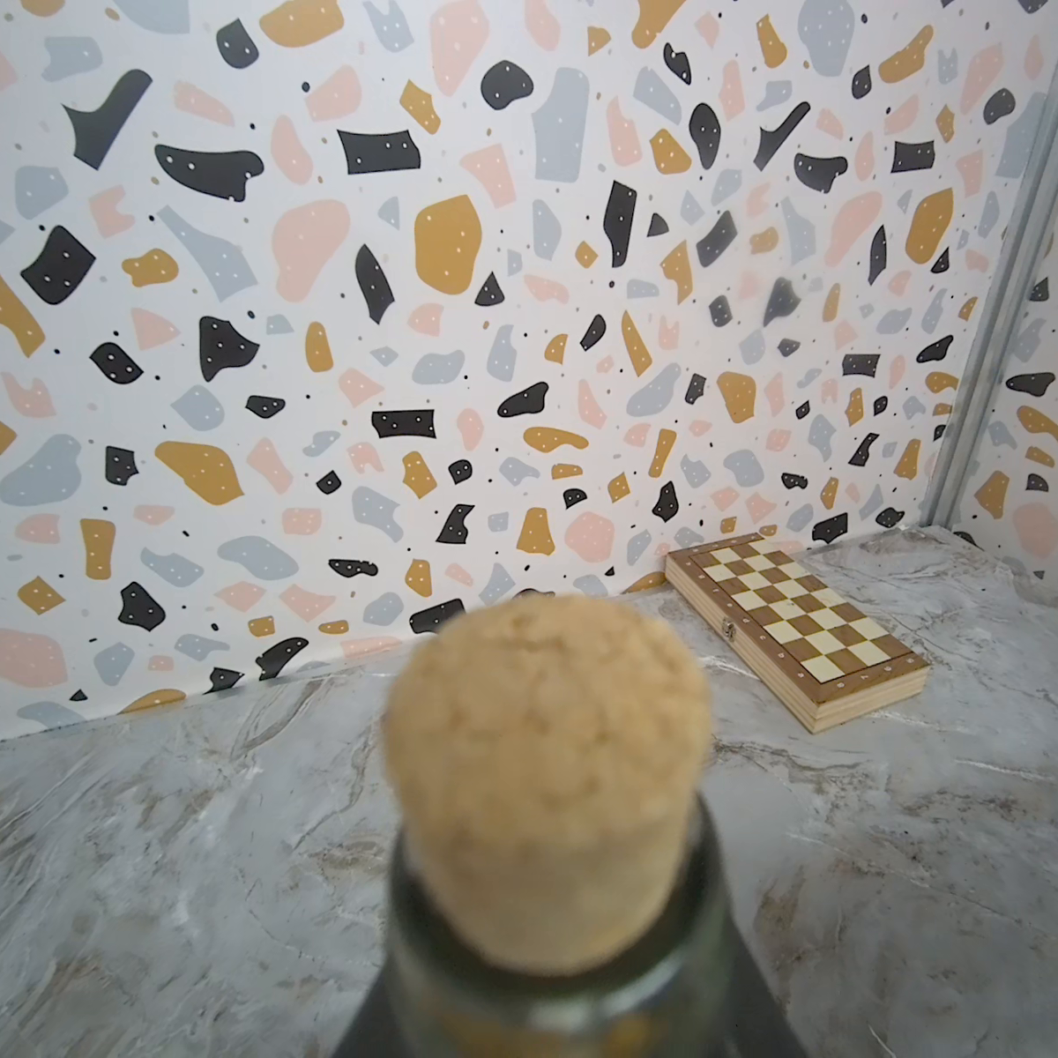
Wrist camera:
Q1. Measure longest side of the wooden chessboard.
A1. approx. 9.5 inches

